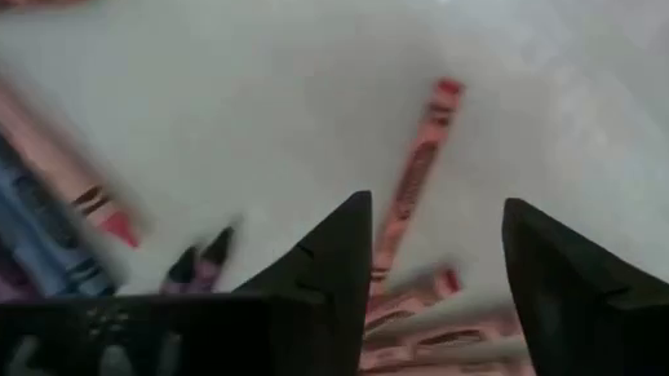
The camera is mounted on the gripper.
Question: If a robot misplaced the purple crayon @ (213, 255) onto the blue crayon @ (44, 216)'s location, which direction in the image fixes it, left or right? Return JSON.
Answer: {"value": "right"}

Question: Someone facing the camera is told to glance toward the blue crayon @ (44, 216). With 12 o'clock straight ahead, should they glance nearer 3 o'clock or 9 o'clock? Return JSON.
Answer: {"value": "3 o'clock"}

